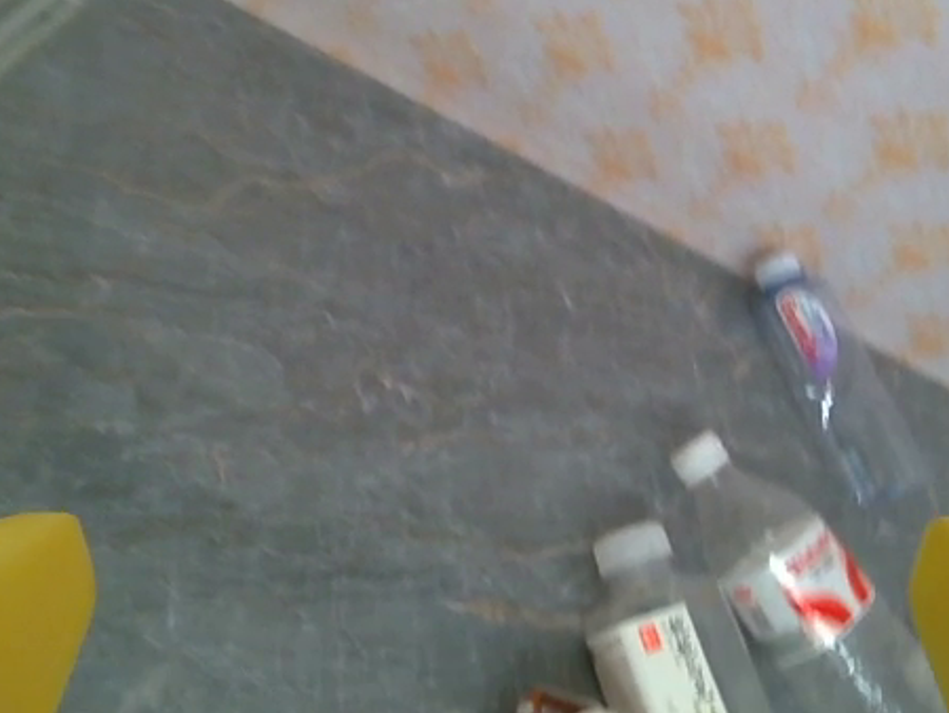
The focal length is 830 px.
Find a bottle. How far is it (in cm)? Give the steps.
Location: (675, 671)
Edges: (600, 678), (735, 624)
Span in pixels = √((735 − 600)² + (678 − 624)²) = 145 px
True span ≈ 7.4 cm
Distance = focal length × true span ÷ span in pixels = 830 × 7.4 ÷ 145 = 42.4 cm
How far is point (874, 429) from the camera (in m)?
0.53
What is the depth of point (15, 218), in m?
0.44
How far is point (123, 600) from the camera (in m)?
0.37
